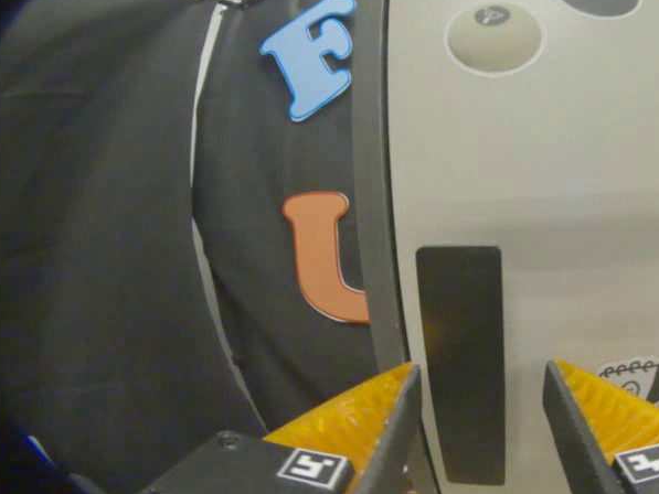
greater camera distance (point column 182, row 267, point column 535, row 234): Point column 182, row 267
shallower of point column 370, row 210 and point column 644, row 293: Point column 644, row 293
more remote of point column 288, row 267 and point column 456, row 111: Point column 288, row 267
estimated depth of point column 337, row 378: 85 centimeters
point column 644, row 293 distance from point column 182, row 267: 97 centimeters
